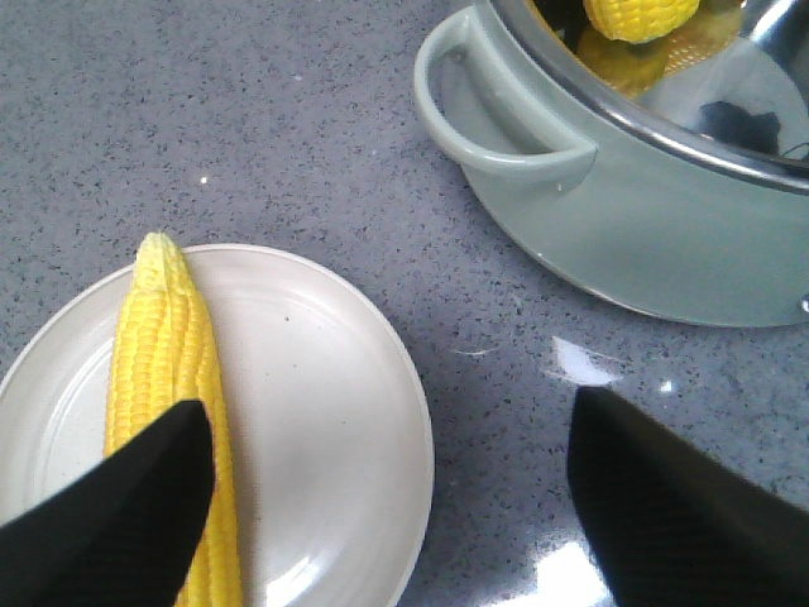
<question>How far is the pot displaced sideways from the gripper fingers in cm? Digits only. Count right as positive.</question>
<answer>8.6</answer>
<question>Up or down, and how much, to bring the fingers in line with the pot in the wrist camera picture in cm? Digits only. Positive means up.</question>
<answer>2.3</answer>
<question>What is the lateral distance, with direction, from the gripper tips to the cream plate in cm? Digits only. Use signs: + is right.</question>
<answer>-2.7</answer>
